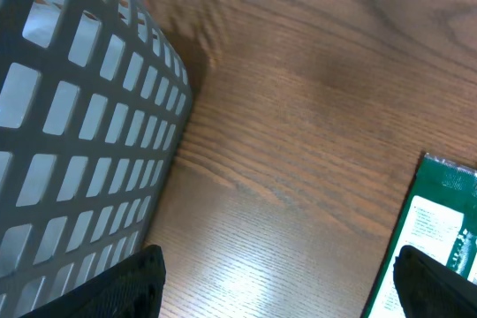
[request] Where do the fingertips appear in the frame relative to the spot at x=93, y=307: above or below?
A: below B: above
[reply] B
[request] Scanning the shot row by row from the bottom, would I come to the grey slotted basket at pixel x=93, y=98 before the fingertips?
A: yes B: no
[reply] B
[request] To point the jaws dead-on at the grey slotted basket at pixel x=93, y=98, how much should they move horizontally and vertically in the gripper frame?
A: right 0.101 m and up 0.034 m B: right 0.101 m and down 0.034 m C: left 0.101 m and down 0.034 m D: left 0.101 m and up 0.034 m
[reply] D
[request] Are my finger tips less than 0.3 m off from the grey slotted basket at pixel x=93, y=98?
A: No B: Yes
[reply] B
